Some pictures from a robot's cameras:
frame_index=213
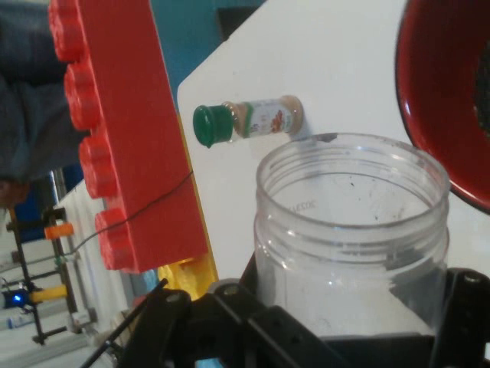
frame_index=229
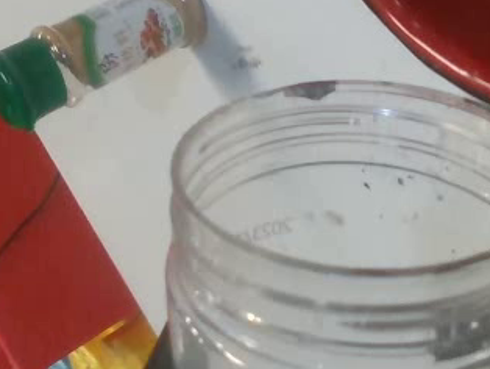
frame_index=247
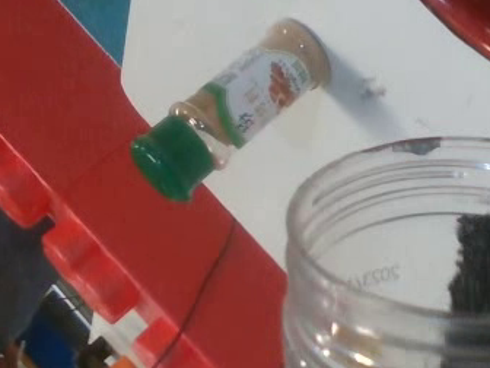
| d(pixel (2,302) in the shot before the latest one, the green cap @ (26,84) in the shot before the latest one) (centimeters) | 54 |
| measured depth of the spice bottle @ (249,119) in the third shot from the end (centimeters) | 41 |
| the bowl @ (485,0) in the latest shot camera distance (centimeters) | 23 |
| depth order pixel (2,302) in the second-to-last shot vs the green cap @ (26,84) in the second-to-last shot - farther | pixel (2,302) in the second-to-last shot |
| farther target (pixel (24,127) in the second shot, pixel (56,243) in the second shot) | pixel (56,243) in the second shot |
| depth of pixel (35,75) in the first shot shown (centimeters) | 104 |
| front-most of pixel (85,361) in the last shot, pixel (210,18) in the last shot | pixel (210,18) in the last shot |
